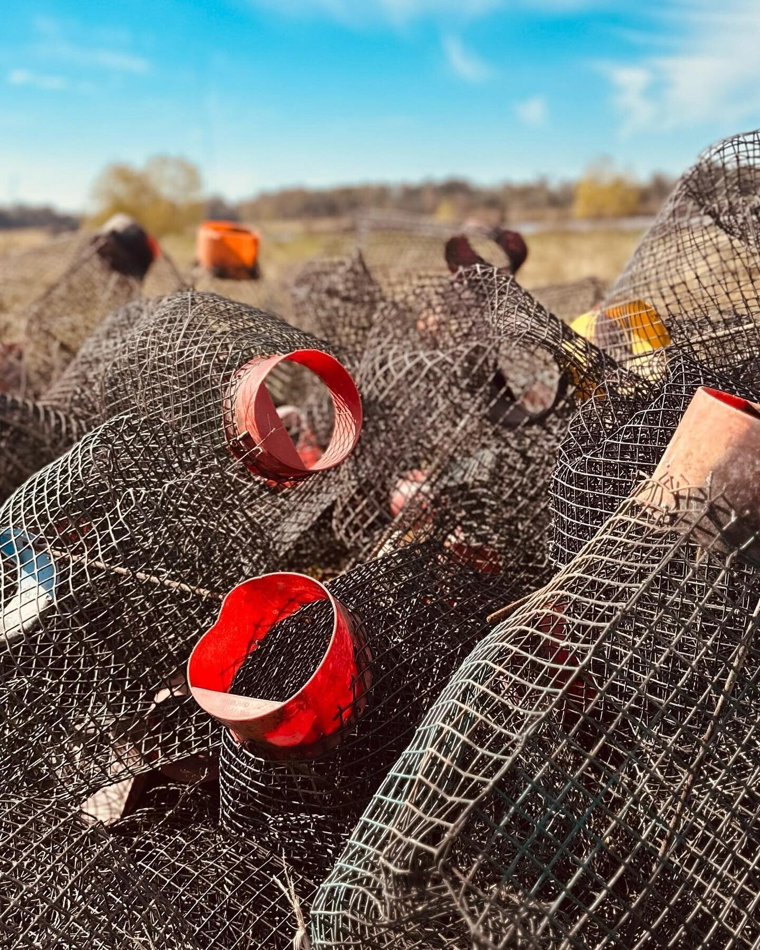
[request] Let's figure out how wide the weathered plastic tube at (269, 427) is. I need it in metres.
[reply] about 0.15 meters
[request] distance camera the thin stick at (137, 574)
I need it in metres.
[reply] about 1.35 meters
